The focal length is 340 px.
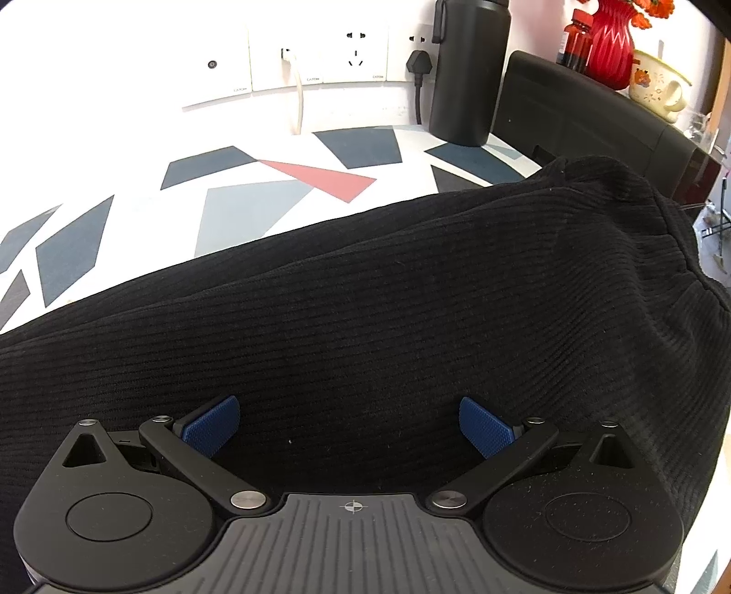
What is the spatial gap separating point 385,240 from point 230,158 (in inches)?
10.23

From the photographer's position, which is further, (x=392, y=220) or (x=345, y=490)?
(x=392, y=220)

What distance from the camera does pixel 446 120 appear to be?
36.5 centimetres

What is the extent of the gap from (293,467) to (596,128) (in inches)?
17.73

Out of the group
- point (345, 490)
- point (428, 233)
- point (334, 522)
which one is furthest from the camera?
point (428, 233)

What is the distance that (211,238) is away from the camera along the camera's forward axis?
247mm

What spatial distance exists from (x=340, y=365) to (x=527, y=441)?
3.60 inches

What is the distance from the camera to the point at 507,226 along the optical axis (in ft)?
0.599

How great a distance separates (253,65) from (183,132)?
0.378 ft

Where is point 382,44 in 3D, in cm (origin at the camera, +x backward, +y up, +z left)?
(-32.6, 34.3, -4.3)

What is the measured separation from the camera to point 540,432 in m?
0.077

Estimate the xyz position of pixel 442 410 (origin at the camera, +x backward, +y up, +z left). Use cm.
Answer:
(-14.0, -4.0, -4.1)

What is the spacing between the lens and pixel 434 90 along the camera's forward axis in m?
0.359

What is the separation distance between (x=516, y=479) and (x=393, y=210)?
164 millimetres

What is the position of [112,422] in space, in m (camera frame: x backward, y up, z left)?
(-0.119, -0.047, 0.104)

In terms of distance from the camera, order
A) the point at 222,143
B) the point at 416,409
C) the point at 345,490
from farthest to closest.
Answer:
the point at 222,143 → the point at 416,409 → the point at 345,490

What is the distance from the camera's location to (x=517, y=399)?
5.47 inches

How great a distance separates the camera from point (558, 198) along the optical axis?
7.62 inches

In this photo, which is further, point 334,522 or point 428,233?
point 428,233

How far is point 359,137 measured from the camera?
37.6 centimetres

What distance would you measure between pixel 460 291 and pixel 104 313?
186mm

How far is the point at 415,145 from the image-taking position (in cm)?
36.6

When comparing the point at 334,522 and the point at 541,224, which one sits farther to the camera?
the point at 541,224
